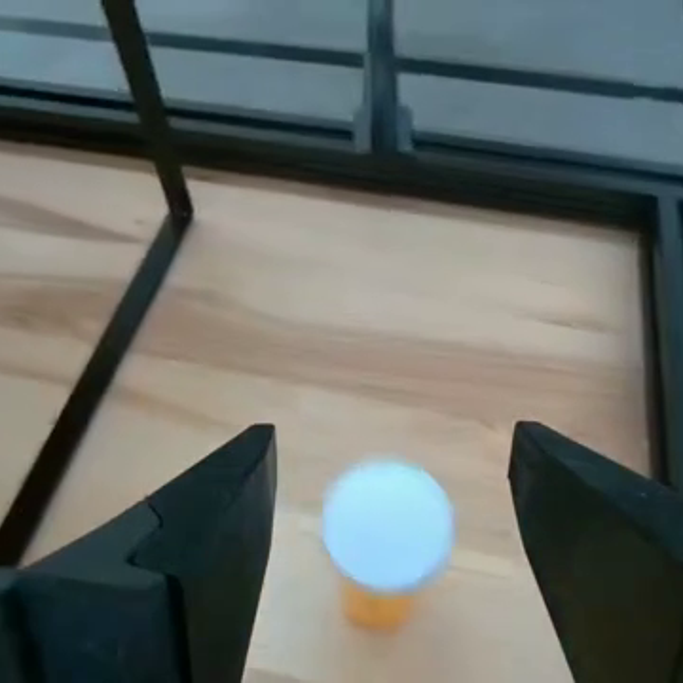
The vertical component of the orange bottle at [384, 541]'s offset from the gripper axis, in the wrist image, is 1.0 in down.
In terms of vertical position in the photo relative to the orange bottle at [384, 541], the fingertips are further up.
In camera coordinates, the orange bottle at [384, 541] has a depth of 4.9 in.
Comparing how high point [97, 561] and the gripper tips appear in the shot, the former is lower.
